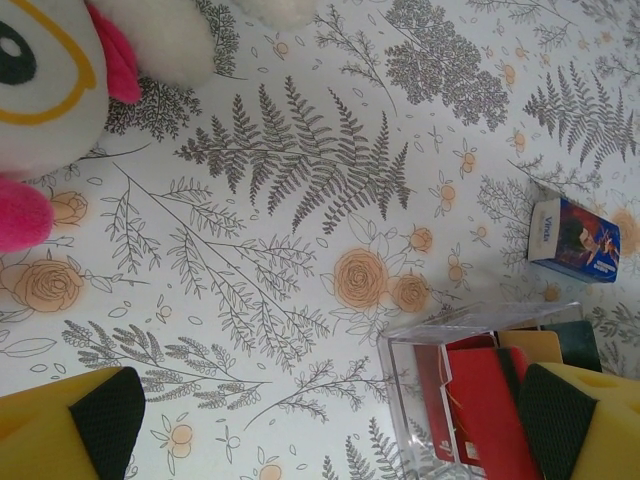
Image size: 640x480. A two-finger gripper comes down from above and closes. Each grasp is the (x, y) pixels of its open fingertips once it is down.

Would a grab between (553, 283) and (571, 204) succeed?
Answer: Yes

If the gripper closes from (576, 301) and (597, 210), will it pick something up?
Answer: Yes

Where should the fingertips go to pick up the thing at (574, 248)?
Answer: [[555, 293], [572, 197]]

